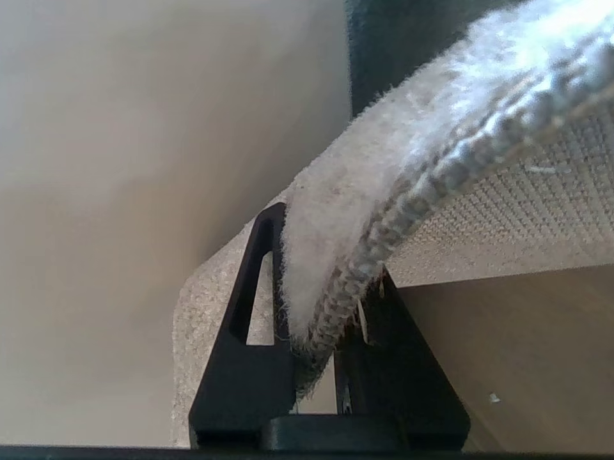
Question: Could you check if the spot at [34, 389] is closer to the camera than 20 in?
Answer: yes

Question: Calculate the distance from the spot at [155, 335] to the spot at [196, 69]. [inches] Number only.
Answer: 7.1

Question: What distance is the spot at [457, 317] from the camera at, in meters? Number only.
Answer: 0.569

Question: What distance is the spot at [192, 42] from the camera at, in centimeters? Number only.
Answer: 16.7

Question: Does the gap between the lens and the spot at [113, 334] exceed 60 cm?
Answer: no

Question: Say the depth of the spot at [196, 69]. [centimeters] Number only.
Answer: 17.5

